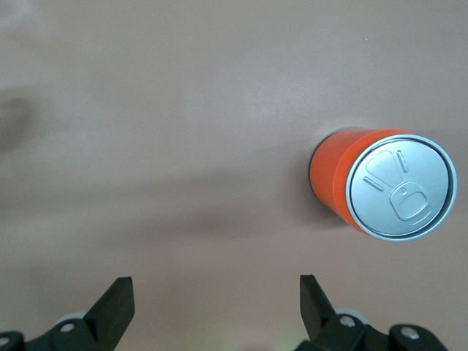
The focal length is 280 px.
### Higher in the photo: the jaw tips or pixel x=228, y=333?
the jaw tips

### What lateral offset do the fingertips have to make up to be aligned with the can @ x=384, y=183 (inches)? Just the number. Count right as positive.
+9.3

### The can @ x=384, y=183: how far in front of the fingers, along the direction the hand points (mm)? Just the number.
261

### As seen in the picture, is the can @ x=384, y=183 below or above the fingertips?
above

